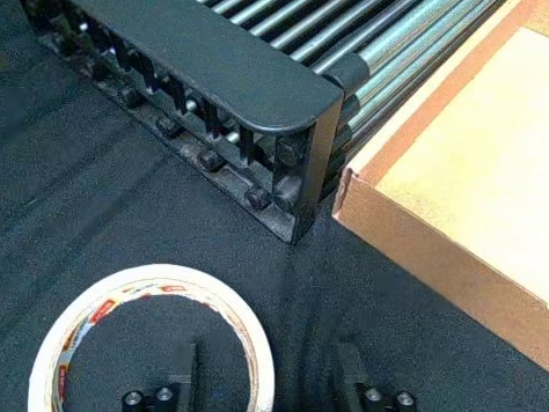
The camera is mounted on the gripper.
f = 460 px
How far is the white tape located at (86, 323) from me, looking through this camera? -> Approximately 18.2 centimetres.
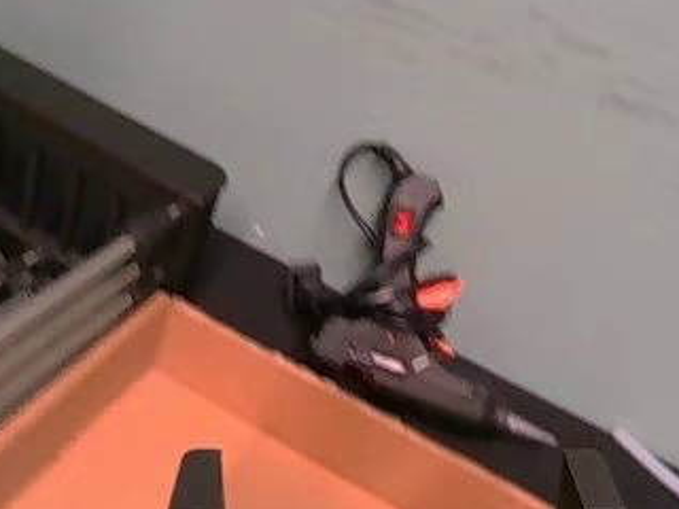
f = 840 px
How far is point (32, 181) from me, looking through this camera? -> Approximately 37.2 centimetres.
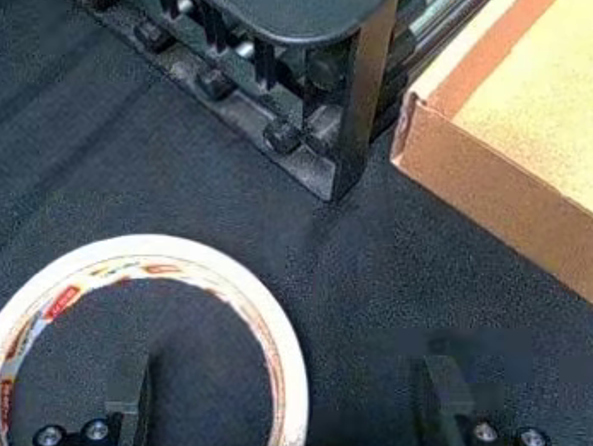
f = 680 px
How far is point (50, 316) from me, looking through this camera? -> Approximately 19.7 centimetres.
